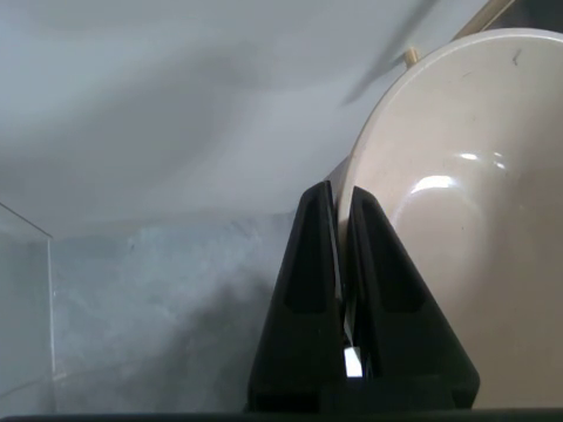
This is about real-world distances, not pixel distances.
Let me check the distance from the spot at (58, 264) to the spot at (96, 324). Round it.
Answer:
about 12 cm
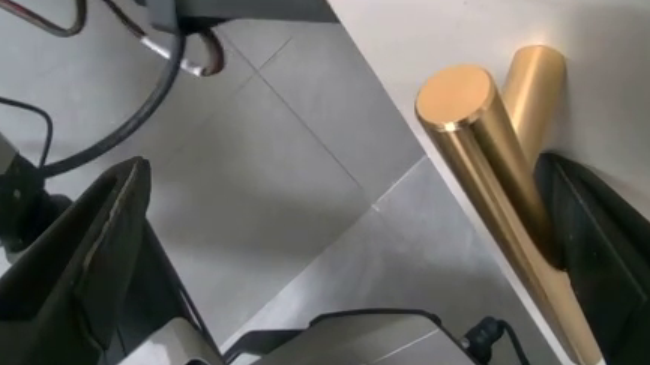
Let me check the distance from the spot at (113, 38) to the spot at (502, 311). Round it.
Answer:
about 64 cm
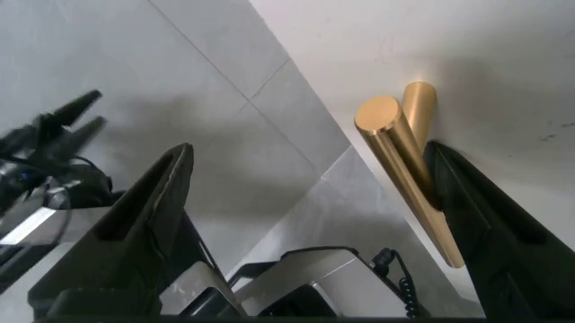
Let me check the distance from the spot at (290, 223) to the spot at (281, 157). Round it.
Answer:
about 24 cm
